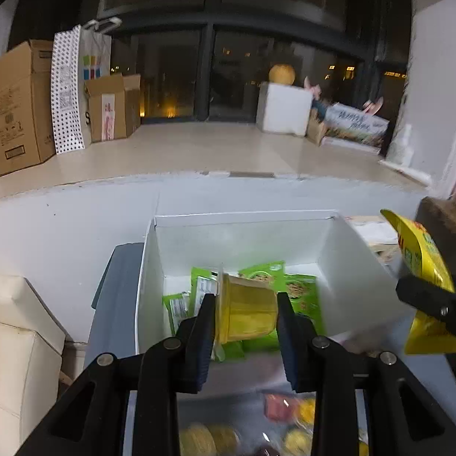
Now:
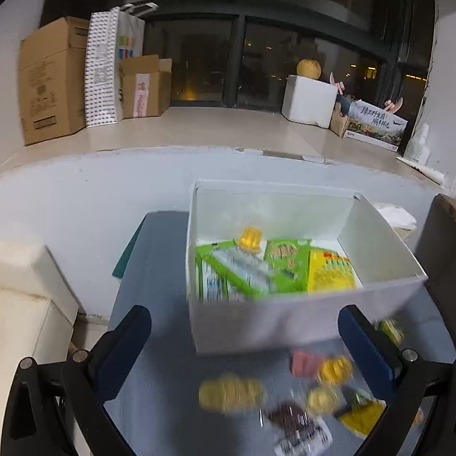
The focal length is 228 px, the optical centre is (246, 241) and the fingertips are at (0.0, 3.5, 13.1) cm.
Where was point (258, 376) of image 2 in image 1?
[232, 422]
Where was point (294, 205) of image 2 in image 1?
[263, 233]
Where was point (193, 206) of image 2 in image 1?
[149, 247]
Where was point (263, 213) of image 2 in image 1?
[229, 245]
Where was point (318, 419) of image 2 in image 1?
out of view
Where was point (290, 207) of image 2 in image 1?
[258, 235]
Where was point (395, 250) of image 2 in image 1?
[377, 279]
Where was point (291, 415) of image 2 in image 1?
out of view
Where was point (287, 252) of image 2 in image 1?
[261, 282]
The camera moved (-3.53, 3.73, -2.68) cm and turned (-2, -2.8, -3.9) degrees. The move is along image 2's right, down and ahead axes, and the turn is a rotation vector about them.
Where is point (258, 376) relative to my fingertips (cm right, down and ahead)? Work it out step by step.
Same point in image 1: (232, 422)
Lens distortion: too large to triangulate
Depth by eye ≈ 23.3 cm
Right of the camera ≈ 1.4 cm
Down from the camera ≈ 15.9 cm
From the fingertips = (right, down, depth) − fingertips = (1.4, 15.9, 23.3) − (0.0, 3.5, 13.1) = (1.4, 12.4, 10.2) cm
Would closing now pinch that exact spot? no
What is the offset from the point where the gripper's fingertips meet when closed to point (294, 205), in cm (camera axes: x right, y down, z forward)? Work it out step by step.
Same point in image 1: (263, 233)
Lens distortion: small
With the camera's turn undone = (263, 233) rotated by (2, 2.8, 3.9) degrees = (275, 227)
Shift in y = 227 − 205 = 22 px
Pixels from centre = 227 − 241 = -14 px
Depth = (focal length × move down − pixels from centre × move ahead) / shift = (228 × 3.73 − (-14) × (-2.68)) / 22 = (850.44 − 37.52) / 22 = 812.92 / 22 = 37.0 cm
Right of the camera ≈ 8.0 cm
Down from the camera ≈ -5.8 cm
From the fingertips = (right, down, depth) − fingertips = (8.0, -5.8, 37.0) − (0.0, 3.5, 13.1) = (8.0, -9.3, 23.9) cm
Would closing now pinch that exact spot? no
